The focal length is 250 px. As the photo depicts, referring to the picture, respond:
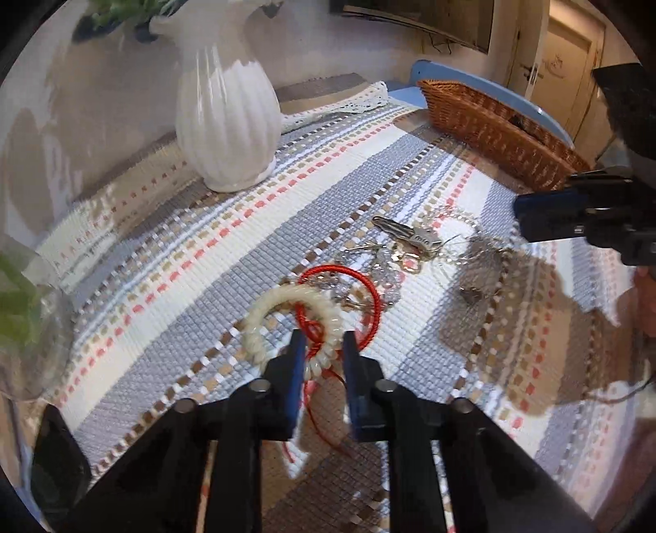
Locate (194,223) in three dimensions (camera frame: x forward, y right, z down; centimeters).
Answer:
(19.0, -11.2, -4.2)

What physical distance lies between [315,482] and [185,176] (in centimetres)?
28.0

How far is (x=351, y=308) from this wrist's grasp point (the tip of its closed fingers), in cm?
2.8

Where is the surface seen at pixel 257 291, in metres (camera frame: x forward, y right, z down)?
(0.156, -0.044, 0.012)

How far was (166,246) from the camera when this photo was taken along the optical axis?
0.177 meters

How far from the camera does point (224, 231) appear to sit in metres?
0.184

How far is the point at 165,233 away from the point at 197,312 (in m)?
0.091

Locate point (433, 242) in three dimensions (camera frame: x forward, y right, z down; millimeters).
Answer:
(175, 80, -23)

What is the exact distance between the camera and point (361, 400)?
75mm

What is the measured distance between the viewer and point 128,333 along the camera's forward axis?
0.442ft

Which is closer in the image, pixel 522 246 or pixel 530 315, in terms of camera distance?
pixel 530 315

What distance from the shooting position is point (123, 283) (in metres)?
0.157

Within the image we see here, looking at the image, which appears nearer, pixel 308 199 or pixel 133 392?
pixel 133 392

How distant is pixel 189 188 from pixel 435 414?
26.5 centimetres

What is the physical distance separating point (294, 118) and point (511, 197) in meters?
0.282

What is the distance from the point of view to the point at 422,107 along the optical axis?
0.354m

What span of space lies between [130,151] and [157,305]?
0.191 meters

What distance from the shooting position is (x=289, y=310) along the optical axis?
0.488ft

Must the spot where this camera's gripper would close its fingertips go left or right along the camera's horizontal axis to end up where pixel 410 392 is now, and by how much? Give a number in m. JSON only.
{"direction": "right", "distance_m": 0.028}

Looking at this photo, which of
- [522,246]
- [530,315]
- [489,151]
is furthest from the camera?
[489,151]

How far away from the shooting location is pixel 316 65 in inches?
11.99

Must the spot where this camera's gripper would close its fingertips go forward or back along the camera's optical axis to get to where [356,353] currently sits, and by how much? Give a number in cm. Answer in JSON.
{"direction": "back", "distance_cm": 2.7}

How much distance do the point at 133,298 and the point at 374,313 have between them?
0.573 ft

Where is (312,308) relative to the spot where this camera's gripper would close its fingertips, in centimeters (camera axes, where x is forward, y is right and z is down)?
(1.2, -0.8, -1.5)

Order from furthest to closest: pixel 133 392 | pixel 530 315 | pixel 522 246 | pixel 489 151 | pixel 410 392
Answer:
pixel 489 151
pixel 522 246
pixel 530 315
pixel 133 392
pixel 410 392

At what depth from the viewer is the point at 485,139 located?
9.32 inches
